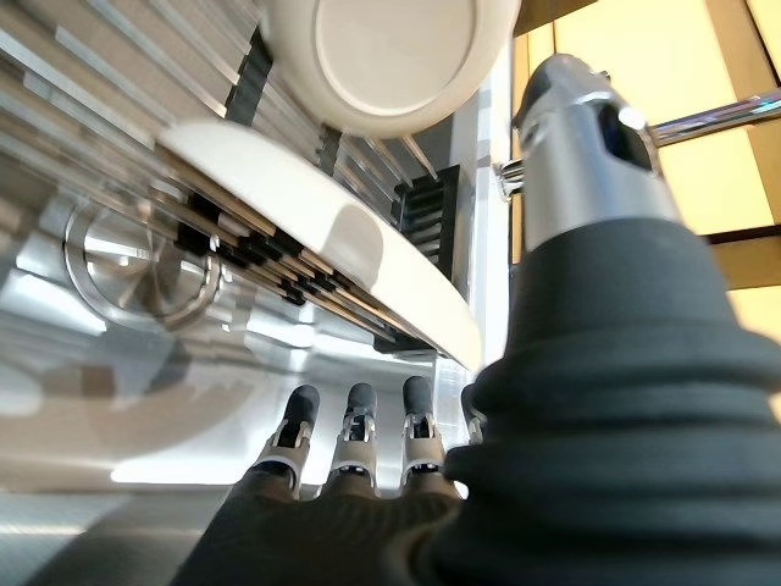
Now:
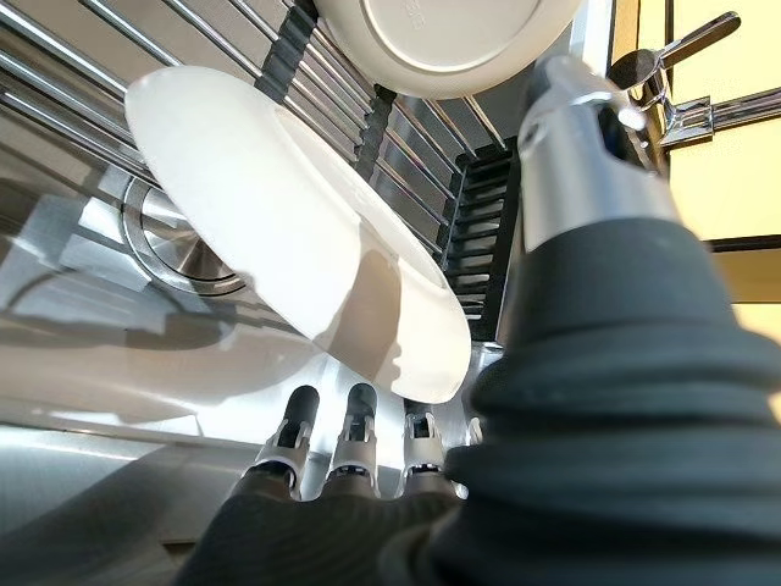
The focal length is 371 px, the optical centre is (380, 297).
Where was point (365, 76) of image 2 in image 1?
[314, 117]
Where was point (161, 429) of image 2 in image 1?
[121, 479]
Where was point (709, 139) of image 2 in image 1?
hidden
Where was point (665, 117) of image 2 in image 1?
hidden
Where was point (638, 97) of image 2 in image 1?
hidden
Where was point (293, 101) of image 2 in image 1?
hidden
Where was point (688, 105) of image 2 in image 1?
hidden
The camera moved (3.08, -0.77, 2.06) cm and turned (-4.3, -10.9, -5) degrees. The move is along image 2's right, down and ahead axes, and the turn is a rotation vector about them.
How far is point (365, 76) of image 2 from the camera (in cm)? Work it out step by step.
Same point in image 1: (314, 117)
Lens distortion: small
Corrected for the turn = (314, 117) rotated by (4.3, 10.9, 5) degrees = (402, 81)
Disparity in x = 402 − 365 = 37 px
Pixels from centre = 402 − 380 = 22 px
Depth = (focal length × move right − pixels from centre × move ahead) / disparity = (371 × 3.08 − 22 × 2.06) / 37 = (1142.68 − 45.32) / 37 = 1097.36 / 37 = 29.7 cm
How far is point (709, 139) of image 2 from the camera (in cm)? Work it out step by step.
Same point in image 1: hidden, so can't triangulate
Estimated depth ≈ 31.6 cm
